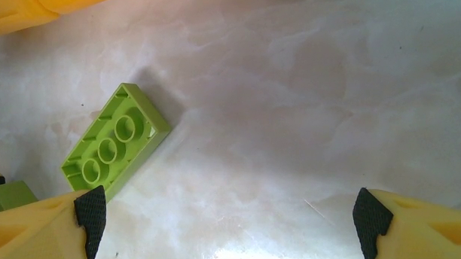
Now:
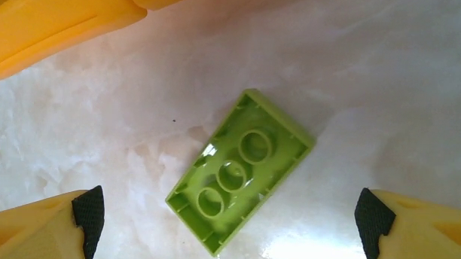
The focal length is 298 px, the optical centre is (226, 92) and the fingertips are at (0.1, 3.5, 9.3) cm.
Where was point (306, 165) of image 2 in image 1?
[166, 148]
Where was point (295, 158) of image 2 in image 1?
[147, 139]
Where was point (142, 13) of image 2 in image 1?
[54, 15]
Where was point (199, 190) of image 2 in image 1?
[85, 160]
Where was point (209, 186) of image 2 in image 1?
[92, 158]
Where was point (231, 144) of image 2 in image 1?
[111, 125]
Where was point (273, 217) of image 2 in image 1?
[141, 189]
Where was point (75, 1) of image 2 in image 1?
[2, 0]
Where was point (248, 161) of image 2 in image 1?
[119, 139]
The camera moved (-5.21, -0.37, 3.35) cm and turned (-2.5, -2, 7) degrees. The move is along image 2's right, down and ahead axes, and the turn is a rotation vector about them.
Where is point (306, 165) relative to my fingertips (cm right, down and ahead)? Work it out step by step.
In image 1: (166, 148)
Lens distortion: small
Corrected for the turn = (166, 148) rotated by (2.5, 2, -7) degrees = (184, 141)
Shift in x = 184 − 306 = -122 px
Pixels from centre = 184 − 226 = -42 px
Depth = (focal length × move right − pixels from centre × move ahead) / shift = (298 × (-5.21) − (-42) × 3.35) / (-122) = (-1552.58 − (-140.7)) / (-122) = -1411.88 / (-122) = 11.6 cm
Right of the camera = (x − centre x) × depth / focal length = (306 − 226) × 11.6 / 298 = 3.1 cm
Down from the camera = (y − centre y) × depth / focal length = (165 − 92) × 11.6 / 298 = 2.8 cm
Offset = (right, down, depth) − fingertips = (3.1, 2.8, 11.6) − (0.1, 3.5, 9.3) = (3.0, -0.7, 2.3) cm
Between the fingers? no
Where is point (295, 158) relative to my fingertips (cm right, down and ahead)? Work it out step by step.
In image 1: (147, 139)
Lens distortion: small
Corrected for the turn = (147, 139) rotated by (2.5, 2, -7) degrees = (164, 134)
Shift in x = 164 − 295 = -131 px
Pixels from centre = 164 − 226 = -62 px
Depth = (focal length × move right − pixels from centre × move ahead) / shift = (298 × (-5.21) − (-62) × 3.35) / (-131) = (-1552.58 − (-207.7)) / (-131) = -1344.88 / (-131) = 10.3 cm
Right of the camera = (x − centre x) × depth / focal length = (295 − 226) × 10.3 / 298 = 2.4 cm
Down from the camera = (y − centre y) × depth / focal length = (158 − 92) × 10.3 / 298 = 2.3 cm
Offset = (right, down, depth) − fingertips = (2.4, 2.3, 10.3) − (0.1, 3.5, 9.3) = (2.3, -1.2, 1.0) cm
Between the fingers? maybe
